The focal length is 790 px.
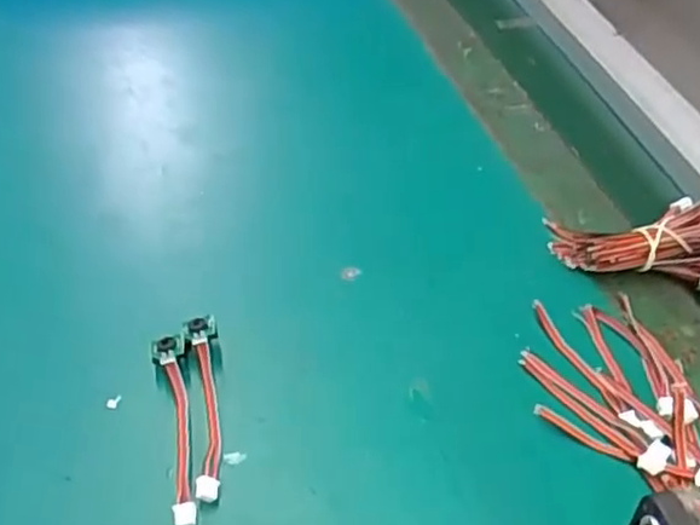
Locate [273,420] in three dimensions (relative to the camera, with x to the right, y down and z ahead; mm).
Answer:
(-33, 71, 349)

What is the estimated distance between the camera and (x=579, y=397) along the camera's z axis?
0.331 meters

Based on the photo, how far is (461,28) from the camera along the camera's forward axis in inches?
22.47

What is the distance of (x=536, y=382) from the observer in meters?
0.340

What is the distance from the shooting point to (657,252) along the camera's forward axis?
38.1cm

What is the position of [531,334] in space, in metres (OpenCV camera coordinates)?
(0.085, 0.034, 0.361)

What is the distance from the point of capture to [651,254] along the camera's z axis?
1.251 feet

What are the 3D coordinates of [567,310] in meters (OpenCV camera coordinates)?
(0.105, 0.024, 0.374)

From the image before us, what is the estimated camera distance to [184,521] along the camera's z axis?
28.6 centimetres

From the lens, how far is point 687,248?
1.247 feet

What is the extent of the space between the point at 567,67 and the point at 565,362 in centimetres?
27.2

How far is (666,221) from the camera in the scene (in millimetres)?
385

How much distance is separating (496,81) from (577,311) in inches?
8.61

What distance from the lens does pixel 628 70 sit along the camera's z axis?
0.530 metres
